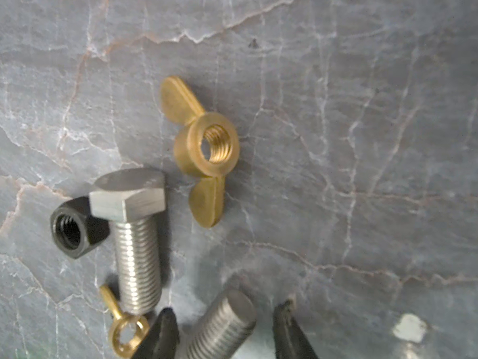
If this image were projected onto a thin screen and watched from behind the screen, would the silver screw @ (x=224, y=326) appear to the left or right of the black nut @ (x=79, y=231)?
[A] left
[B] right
A
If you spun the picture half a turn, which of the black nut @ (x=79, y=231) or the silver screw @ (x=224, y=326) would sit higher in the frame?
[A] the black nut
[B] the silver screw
B
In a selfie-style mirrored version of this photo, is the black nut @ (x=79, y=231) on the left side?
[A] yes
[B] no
B
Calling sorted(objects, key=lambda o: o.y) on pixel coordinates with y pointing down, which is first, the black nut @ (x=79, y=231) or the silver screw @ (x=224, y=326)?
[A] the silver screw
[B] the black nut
B
